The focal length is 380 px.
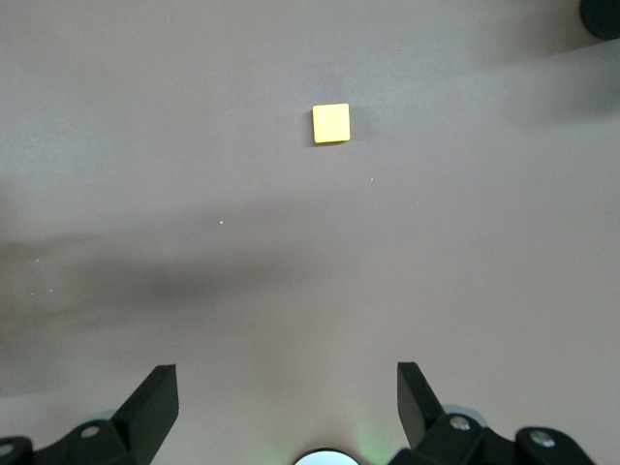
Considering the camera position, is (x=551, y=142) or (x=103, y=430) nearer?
(x=103, y=430)

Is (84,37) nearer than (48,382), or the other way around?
(84,37)

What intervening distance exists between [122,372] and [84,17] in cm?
56.6

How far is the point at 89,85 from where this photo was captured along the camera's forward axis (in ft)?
1.797

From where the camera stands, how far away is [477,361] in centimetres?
64.7

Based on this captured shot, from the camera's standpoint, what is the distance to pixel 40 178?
0.579m

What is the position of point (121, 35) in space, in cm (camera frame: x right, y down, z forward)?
(-27.4, -28.5, 53.2)

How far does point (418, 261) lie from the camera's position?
607mm

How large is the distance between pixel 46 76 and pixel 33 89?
0.098 ft

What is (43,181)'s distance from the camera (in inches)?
22.82

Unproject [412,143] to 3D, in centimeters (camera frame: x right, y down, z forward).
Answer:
(15.1, -13.6, 56.5)

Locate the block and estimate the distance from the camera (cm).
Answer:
(329, 122), 51.1 cm

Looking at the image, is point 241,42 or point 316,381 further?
point 316,381

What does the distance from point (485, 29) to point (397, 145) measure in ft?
0.658

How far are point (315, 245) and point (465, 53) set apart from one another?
0.358 meters

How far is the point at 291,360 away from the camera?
0.648 m

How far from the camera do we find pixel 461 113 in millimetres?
555

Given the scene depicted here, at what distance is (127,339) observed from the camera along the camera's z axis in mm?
641
